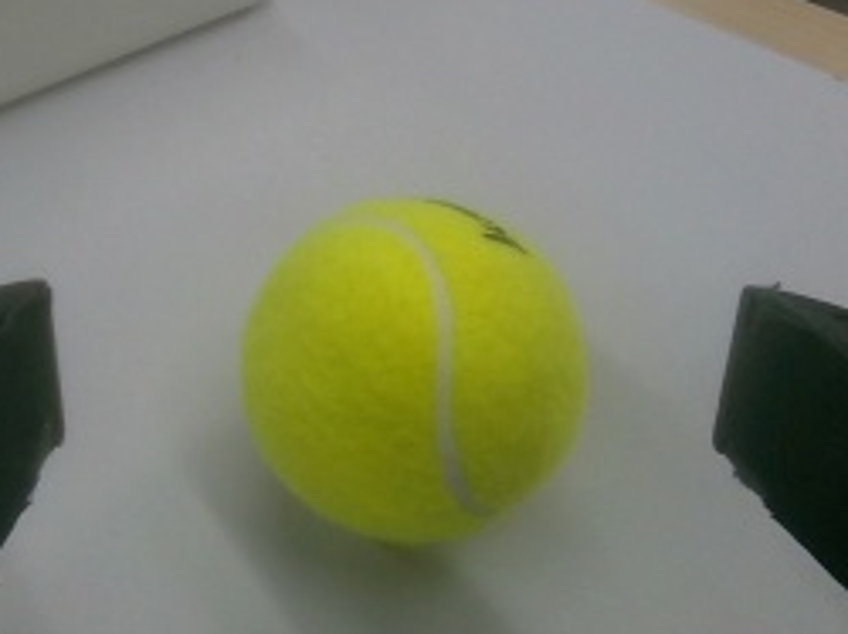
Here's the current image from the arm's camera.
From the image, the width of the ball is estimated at 0.061 meters.
